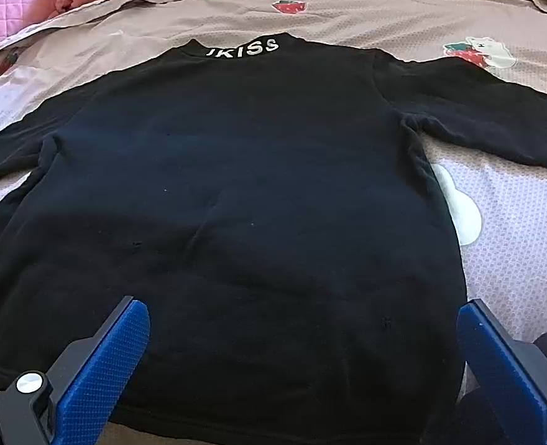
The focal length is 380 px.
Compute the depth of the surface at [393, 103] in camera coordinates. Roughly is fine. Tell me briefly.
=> Somewhere near 359 mm.
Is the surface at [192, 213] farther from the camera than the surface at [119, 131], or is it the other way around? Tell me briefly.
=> It's the surface at [119, 131].
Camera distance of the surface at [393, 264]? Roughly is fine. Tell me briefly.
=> Maybe 248 mm.
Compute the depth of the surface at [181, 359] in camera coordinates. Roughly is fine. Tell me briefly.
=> The surface at [181, 359] sits about 235 mm away.
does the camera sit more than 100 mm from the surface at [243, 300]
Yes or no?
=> yes
